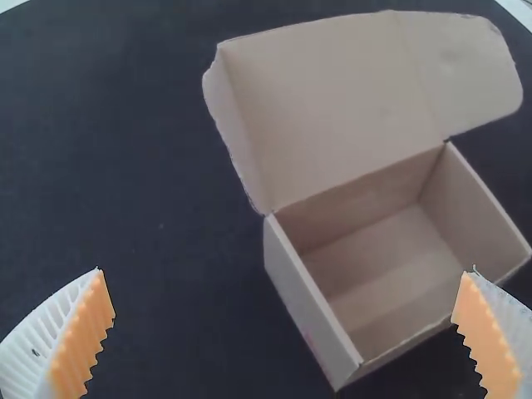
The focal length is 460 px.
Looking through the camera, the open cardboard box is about 34.2 cm away.
